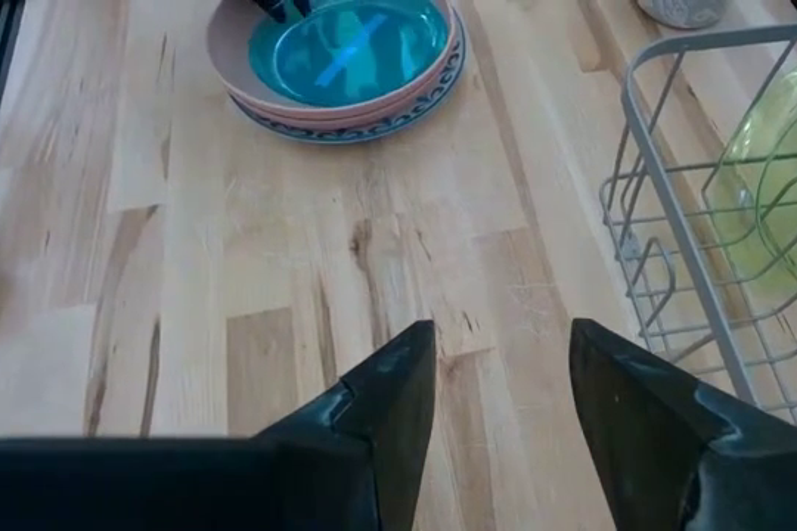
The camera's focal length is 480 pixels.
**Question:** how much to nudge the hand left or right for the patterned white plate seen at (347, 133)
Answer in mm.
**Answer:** 96 to the left

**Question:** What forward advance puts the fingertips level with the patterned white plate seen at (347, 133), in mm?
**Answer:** 285

